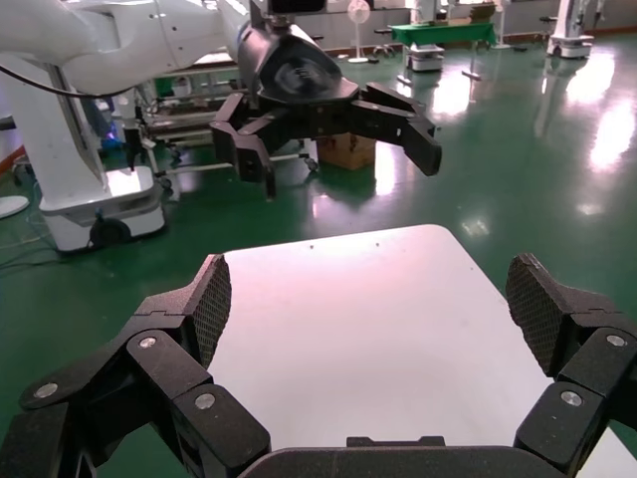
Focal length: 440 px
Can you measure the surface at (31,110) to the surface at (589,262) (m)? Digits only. 2.44
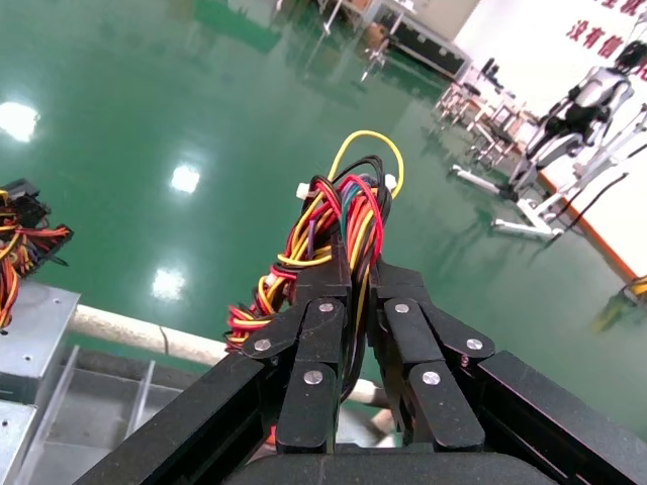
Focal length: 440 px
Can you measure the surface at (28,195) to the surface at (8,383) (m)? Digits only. 0.13
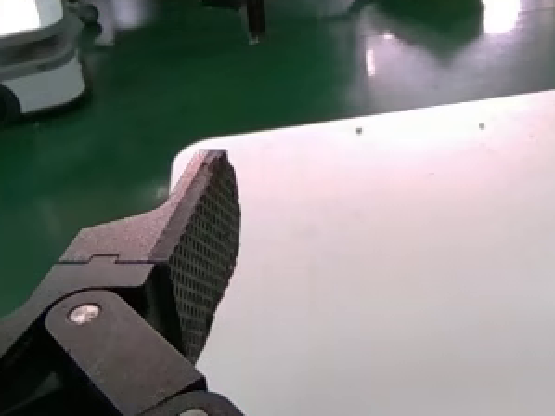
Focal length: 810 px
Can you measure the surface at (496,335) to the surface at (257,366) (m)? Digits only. 0.21
